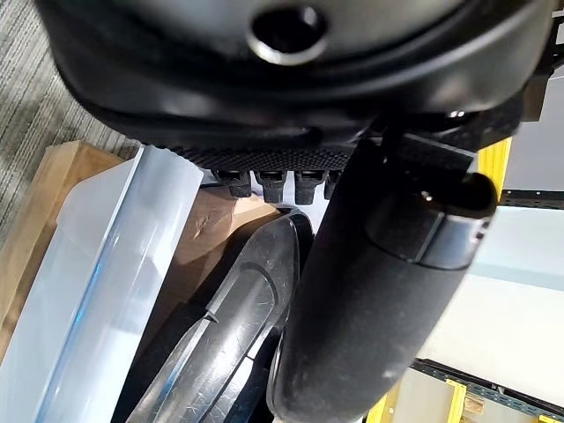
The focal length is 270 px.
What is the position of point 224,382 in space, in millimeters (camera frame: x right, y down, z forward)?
(-66, 143, 246)

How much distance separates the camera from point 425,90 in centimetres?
4.6

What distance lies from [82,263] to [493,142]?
0.24 metres

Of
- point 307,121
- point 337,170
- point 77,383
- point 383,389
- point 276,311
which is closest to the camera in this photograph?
point 307,121

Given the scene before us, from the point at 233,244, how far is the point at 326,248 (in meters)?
0.21

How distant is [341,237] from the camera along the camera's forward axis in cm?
6.4

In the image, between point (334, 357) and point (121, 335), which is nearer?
point (334, 357)

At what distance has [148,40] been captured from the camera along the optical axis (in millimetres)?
43

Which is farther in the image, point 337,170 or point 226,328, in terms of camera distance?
point 226,328

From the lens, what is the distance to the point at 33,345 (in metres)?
0.19

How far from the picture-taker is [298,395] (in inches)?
3.31

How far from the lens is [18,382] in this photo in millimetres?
192

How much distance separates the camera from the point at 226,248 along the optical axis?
0.859 feet

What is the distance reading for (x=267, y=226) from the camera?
0.991ft

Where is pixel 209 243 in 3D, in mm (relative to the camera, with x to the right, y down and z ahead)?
(-87, 19, 265)

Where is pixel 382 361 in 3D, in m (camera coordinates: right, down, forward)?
(0.023, 0.036, 0.072)

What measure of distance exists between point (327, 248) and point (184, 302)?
20.3 centimetres

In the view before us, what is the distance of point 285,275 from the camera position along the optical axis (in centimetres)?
33.5

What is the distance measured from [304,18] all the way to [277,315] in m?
0.31

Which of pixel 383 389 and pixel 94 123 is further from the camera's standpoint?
pixel 94 123

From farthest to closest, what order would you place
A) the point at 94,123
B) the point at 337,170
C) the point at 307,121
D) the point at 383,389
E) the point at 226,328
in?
the point at 94,123 → the point at 226,328 → the point at 337,170 → the point at 383,389 → the point at 307,121
